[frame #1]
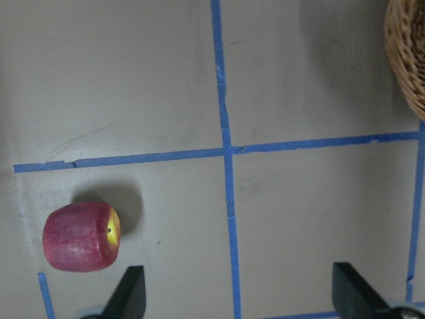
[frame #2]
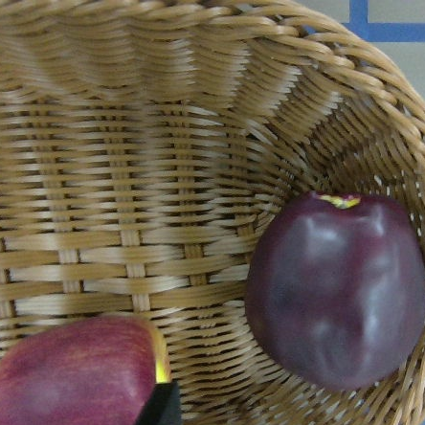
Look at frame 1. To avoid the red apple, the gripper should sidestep right.
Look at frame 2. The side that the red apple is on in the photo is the left.
